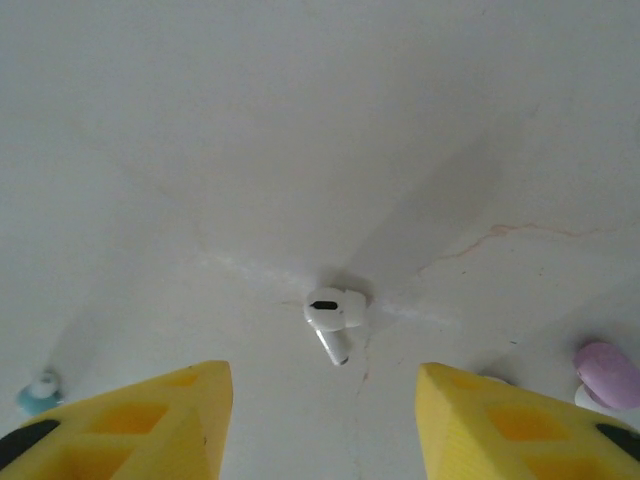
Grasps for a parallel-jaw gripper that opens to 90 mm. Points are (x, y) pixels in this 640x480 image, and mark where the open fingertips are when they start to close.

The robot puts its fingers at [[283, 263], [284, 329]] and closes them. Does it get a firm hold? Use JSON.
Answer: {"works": false, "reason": "misses"}

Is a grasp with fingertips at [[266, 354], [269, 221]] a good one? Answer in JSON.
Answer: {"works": false, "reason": "misses"}

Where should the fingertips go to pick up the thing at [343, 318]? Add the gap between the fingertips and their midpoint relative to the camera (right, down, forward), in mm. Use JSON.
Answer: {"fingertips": [[333, 345], [339, 262]], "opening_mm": 35, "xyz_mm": [7, 24, 144]}

